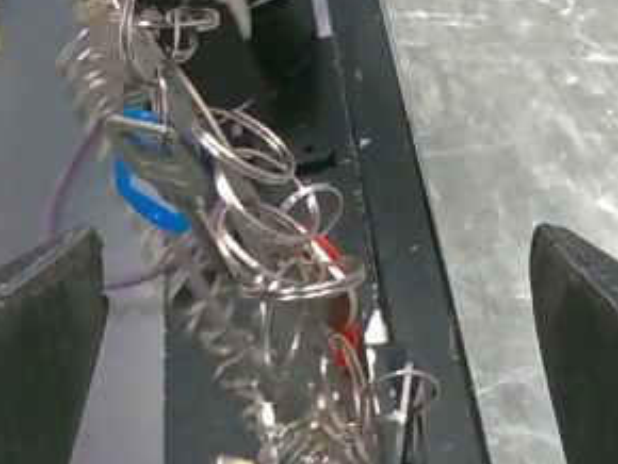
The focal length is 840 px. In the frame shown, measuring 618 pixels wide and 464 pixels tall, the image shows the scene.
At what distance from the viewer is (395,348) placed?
43.9 cm

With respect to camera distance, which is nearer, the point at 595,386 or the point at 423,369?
the point at 595,386

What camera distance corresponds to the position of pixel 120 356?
0.464 metres

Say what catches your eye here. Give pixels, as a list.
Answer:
- thin silver metal keyring (148,22)

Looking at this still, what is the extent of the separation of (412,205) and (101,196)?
0.195m

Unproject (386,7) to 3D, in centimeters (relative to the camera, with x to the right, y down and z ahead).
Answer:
(5.6, -16.2, 58.9)

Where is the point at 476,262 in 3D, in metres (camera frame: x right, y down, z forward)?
(0.091, 0.016, 0.457)

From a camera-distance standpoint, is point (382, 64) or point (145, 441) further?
point (382, 64)

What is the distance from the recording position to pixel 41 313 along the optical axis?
12.1 cm

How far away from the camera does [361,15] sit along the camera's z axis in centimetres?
59.0

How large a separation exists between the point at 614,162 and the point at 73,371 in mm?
406

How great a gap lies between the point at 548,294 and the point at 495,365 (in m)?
0.297

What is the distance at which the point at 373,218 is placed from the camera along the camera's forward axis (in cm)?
49.0

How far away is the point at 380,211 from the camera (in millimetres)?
492

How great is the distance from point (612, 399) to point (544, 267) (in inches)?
1.48

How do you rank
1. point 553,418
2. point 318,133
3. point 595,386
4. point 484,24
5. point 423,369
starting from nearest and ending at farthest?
point 595,386
point 553,418
point 423,369
point 318,133
point 484,24

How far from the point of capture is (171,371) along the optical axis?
45.3cm

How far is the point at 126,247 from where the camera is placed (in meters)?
0.505
